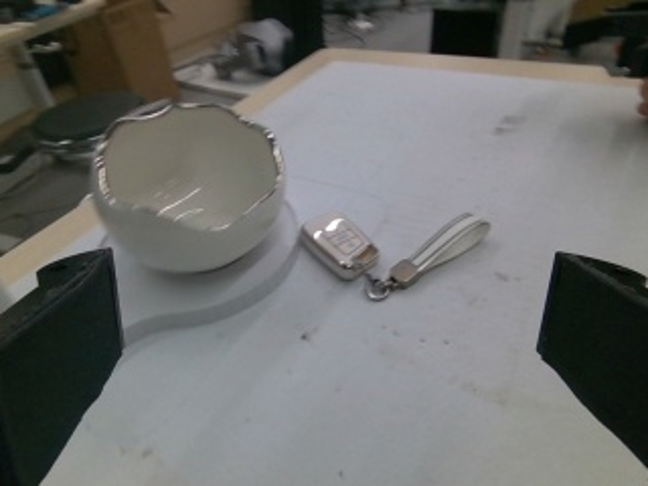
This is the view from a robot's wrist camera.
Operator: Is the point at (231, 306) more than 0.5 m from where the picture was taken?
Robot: No
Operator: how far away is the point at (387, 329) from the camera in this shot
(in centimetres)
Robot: 29.0 cm
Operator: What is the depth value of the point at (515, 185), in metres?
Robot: 0.406 m
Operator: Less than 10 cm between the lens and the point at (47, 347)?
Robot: Yes
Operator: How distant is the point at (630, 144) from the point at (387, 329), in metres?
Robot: 0.332 m
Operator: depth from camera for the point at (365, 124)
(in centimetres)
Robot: 52.2 cm
